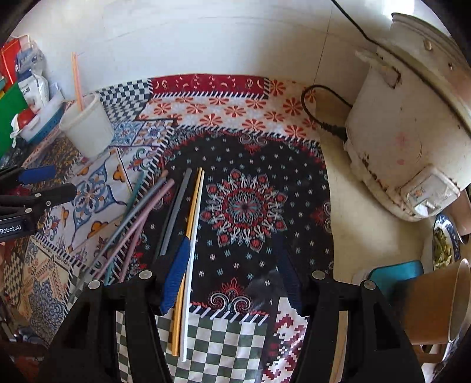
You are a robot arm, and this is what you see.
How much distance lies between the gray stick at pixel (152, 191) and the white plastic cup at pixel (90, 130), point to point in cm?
approximately 16.8 cm

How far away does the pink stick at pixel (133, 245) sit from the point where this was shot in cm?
approximately 19.0 cm

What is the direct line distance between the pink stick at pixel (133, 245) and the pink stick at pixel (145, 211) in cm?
approximately 4.5 cm

